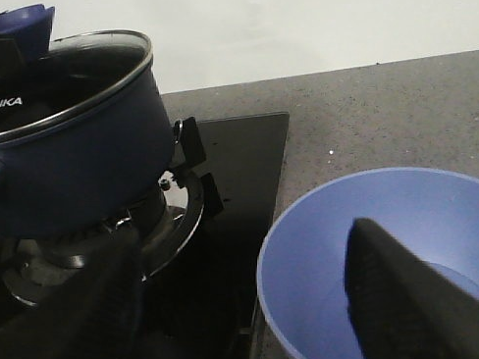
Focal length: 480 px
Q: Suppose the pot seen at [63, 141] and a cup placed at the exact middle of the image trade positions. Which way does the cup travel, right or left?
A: left
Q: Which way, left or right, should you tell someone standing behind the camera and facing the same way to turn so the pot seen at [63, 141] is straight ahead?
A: left
